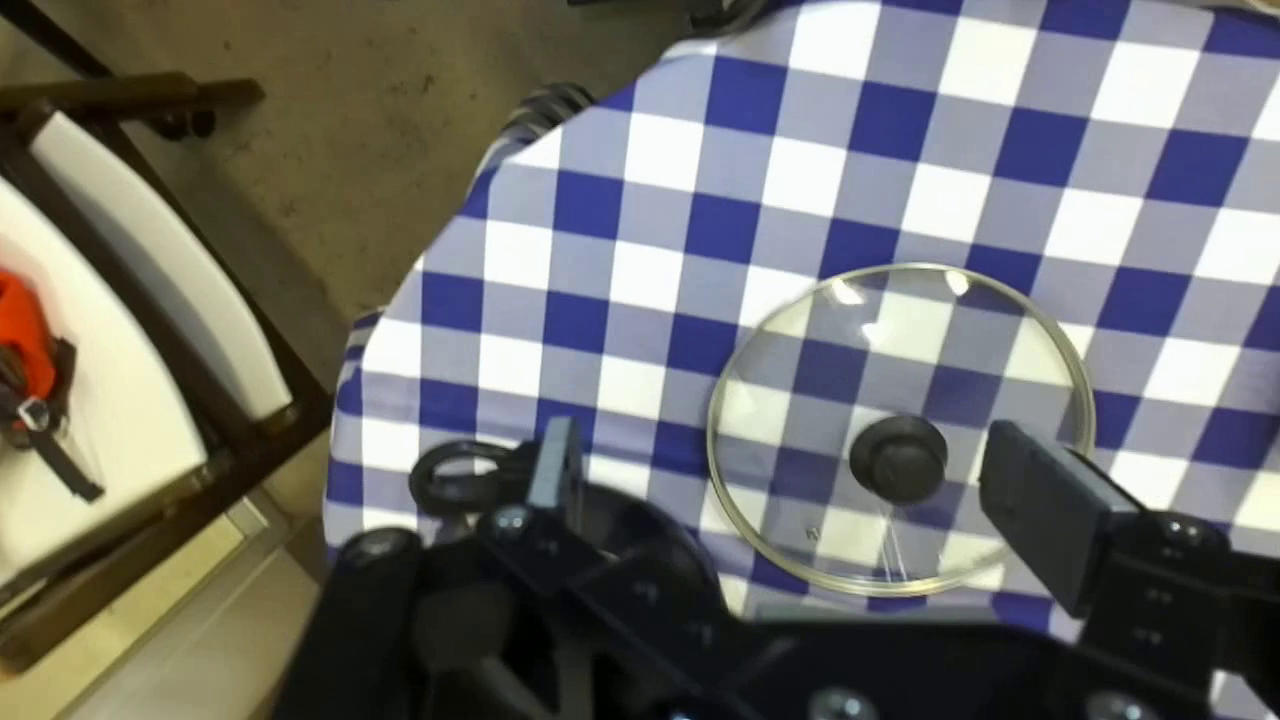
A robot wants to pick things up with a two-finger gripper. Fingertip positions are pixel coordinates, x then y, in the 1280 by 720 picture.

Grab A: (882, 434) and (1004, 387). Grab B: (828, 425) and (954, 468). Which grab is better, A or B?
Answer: B

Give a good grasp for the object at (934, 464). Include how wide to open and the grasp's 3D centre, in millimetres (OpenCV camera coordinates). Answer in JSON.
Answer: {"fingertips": [[833, 465], [955, 425]], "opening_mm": 82, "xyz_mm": [167, 55, 488]}

